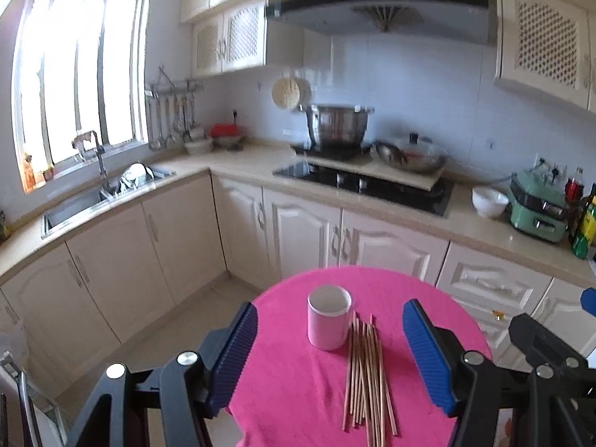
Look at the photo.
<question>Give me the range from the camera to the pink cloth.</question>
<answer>Approximately 38.7 cm.</answer>
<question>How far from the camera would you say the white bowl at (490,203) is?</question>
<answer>Approximately 80.9 cm.</answer>
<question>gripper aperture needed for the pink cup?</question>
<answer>Approximately 7.3 cm.</answer>
